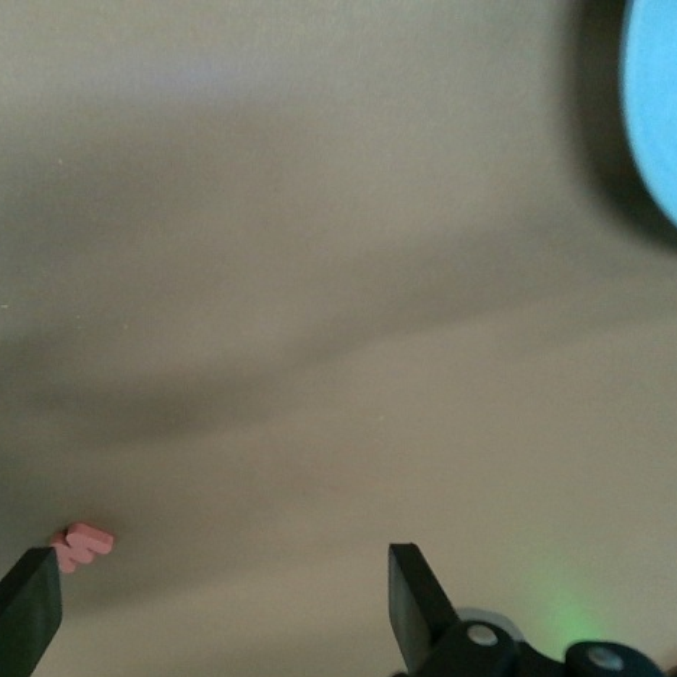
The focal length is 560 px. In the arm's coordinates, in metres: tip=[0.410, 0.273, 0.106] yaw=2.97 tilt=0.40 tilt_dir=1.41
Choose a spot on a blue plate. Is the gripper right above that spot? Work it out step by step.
Blue plate: pixel (671, 36)
Spot straight below the gripper: (233, 357)
Offset right in the image ~ 0.156 m
Offset up in the image ~ 0.131 m
Image right, in the arm's axes = (cos(yaw), sin(yaw)) = (cos(2.97), sin(2.97)) = (-0.985, 0.171)
Image up, in the arm's axes = (-sin(yaw), cos(yaw)) = (-0.171, -0.985)
Move = offset right * image right + offset up * image up = 0.156 * (-0.985, 0.171) + 0.131 * (-0.171, -0.985) = (-0.176, -0.102) m
Target = tip + move = (0.410, 0.273) + (-0.176, -0.102) = (0.234, 0.171) m
Distance to move = sqrt((-0.176)**2 + (-0.102)**2) = 0.203 m
Lined up (within 0.02 m)? 0.203 >= 0.02, so no
